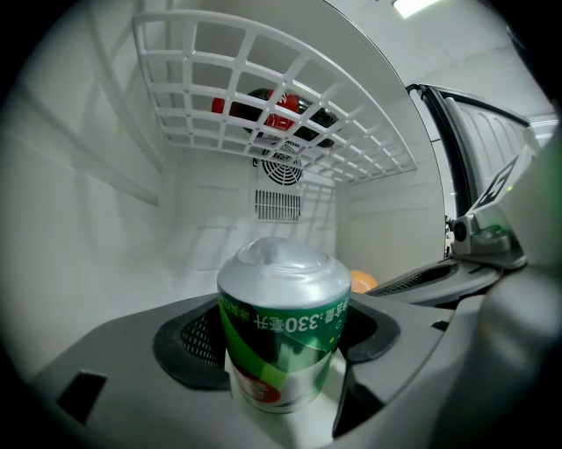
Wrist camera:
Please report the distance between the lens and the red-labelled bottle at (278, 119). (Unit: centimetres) I'd say 12.2 centimetres.
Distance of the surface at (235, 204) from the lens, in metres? Close to 0.191 metres.
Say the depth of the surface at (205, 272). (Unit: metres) I'd say 0.167 metres.
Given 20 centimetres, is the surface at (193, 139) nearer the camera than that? yes
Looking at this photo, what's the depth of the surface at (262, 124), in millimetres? Depth: 115 millimetres.
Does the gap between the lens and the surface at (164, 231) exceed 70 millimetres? yes
